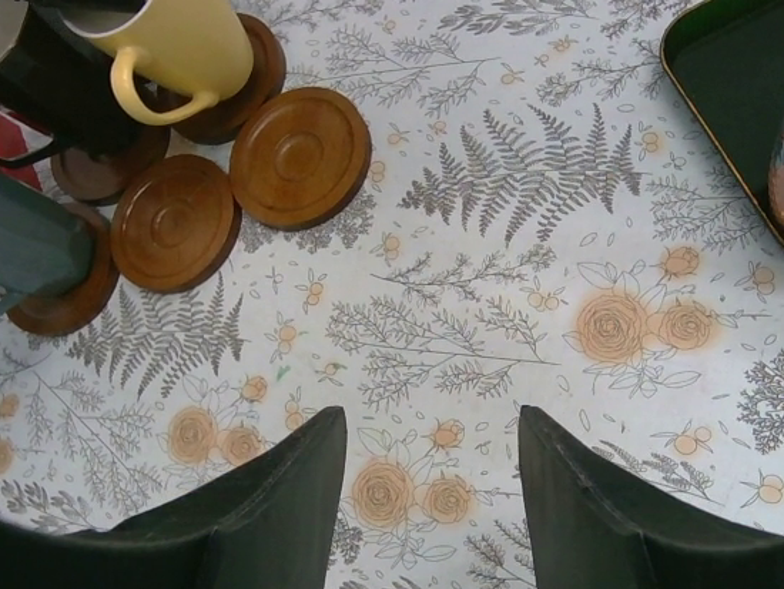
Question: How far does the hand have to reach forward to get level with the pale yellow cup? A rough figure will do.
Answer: 0.29 meters

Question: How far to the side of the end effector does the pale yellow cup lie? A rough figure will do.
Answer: 0.16 meters left

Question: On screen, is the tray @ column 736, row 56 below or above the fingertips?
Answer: above

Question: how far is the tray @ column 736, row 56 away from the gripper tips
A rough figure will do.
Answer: 0.33 meters

